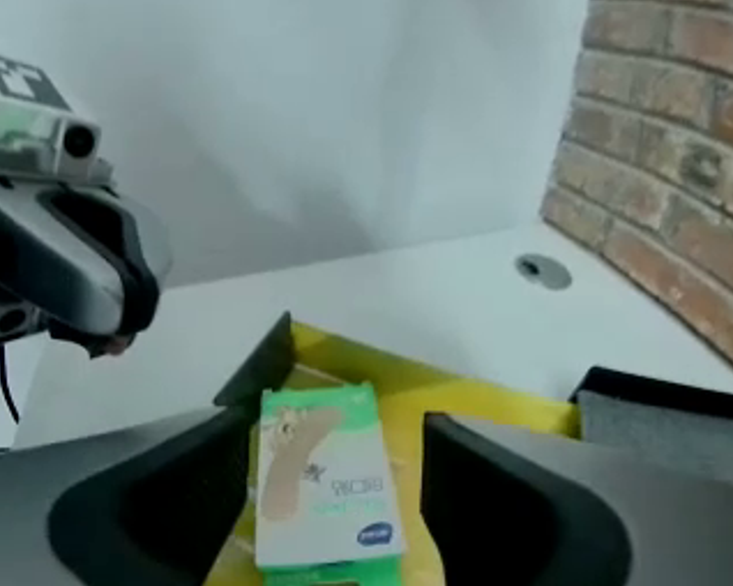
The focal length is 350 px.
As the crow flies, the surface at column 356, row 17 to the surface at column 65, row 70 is two hundred seventy-eight millimetres.
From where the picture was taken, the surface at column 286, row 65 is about two hundred seventy-four millimetres away.
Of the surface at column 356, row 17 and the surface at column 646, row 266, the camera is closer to the surface at column 356, row 17.
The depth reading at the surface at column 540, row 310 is three hundred twenty-eight millimetres.
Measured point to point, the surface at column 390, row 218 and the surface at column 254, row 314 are one hundred eighty-nine millimetres apart.
